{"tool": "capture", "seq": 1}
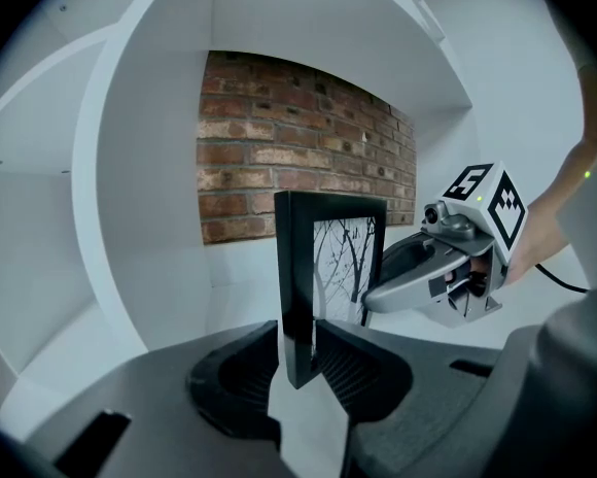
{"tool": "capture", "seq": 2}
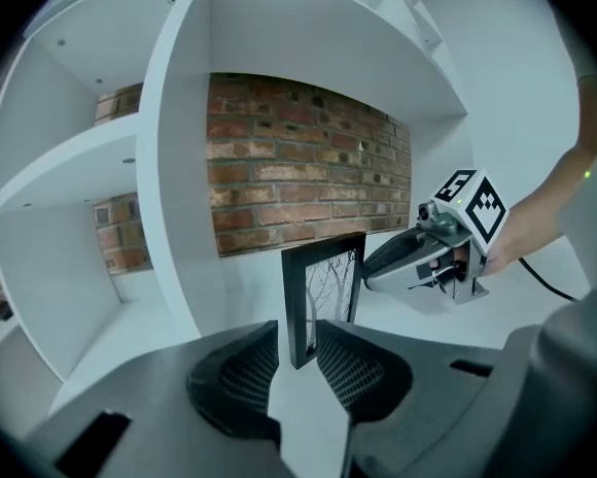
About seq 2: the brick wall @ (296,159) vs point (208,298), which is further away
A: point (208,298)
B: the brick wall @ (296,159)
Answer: B
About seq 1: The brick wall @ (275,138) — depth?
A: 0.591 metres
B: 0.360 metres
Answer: B
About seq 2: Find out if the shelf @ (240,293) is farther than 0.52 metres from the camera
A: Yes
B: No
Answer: B
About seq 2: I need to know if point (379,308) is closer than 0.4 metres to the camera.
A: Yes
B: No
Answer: A
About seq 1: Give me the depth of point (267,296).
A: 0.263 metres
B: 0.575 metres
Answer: A
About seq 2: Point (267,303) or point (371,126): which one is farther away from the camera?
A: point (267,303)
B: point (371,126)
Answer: B
